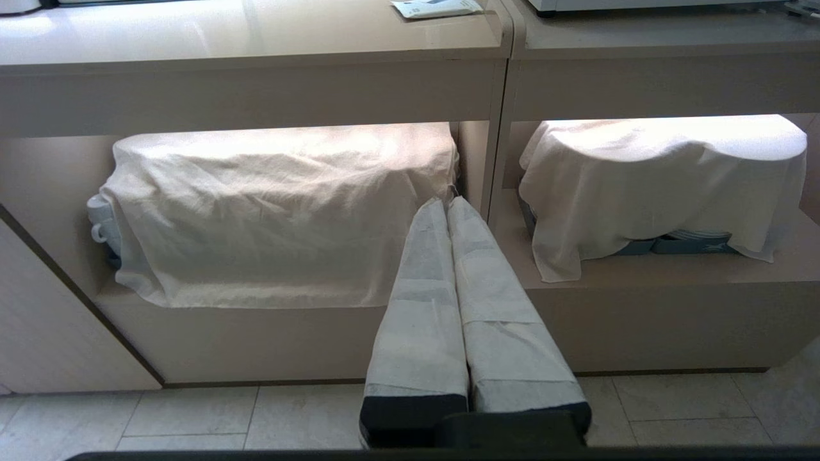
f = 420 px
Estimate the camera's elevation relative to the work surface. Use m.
It's 0.210 m up.
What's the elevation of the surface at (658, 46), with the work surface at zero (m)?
It's 0.000 m up.
